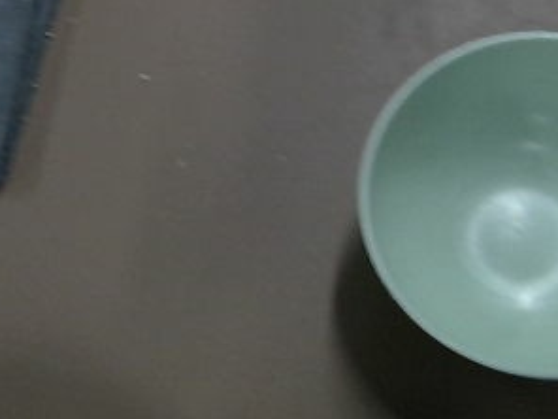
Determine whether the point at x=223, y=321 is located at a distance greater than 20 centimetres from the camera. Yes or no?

Yes

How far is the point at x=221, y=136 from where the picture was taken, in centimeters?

Looks like 40.1 centimetres.

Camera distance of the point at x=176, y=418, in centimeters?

Maybe 36.2 centimetres.

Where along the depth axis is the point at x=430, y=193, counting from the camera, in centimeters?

Roughly 36.3 centimetres.

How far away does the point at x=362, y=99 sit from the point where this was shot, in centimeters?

It's 39.9 centimetres away.

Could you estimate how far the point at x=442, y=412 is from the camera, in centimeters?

I'd say 35.3 centimetres.

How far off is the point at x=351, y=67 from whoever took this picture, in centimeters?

40.5 centimetres from the camera.

